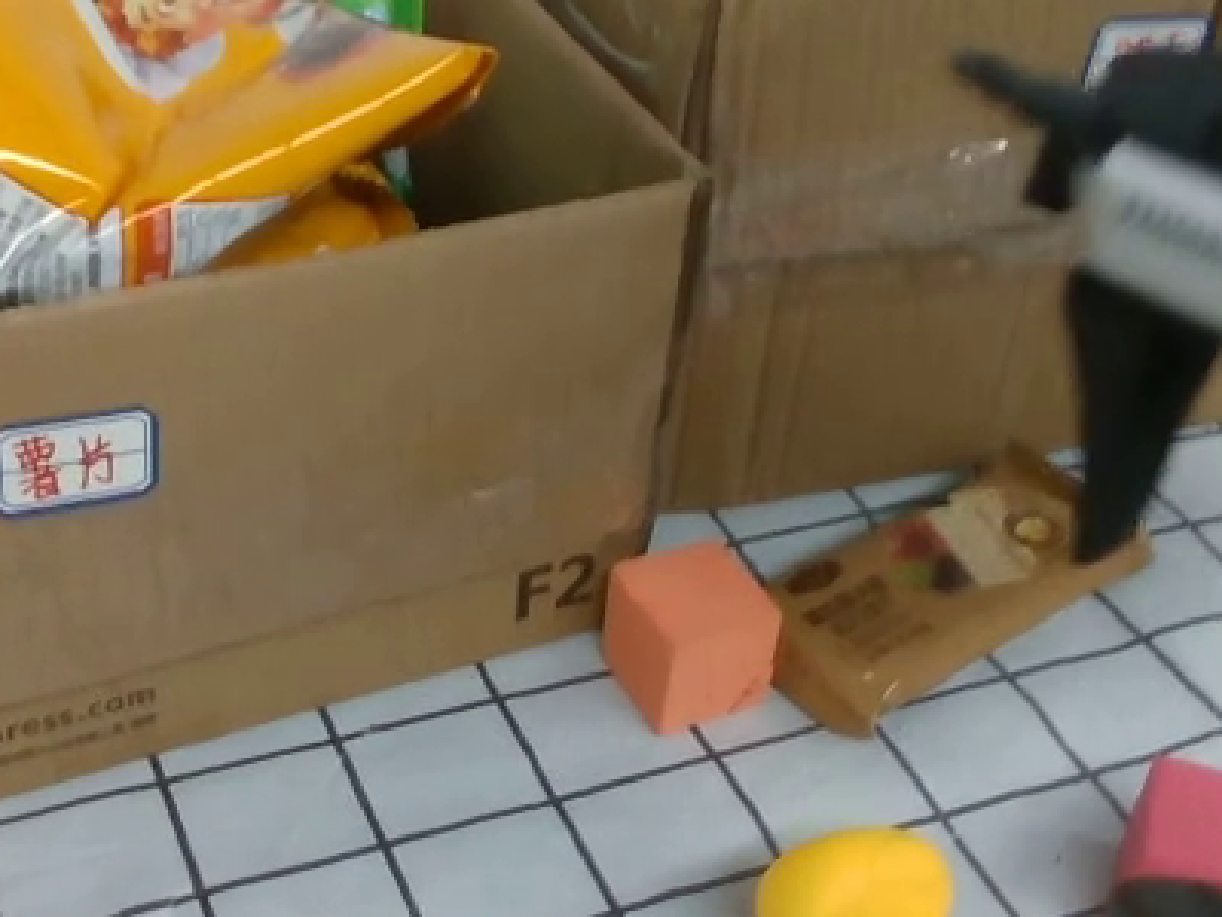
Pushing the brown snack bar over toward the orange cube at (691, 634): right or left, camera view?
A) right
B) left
B)
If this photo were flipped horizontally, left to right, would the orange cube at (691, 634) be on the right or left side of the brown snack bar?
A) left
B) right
B)
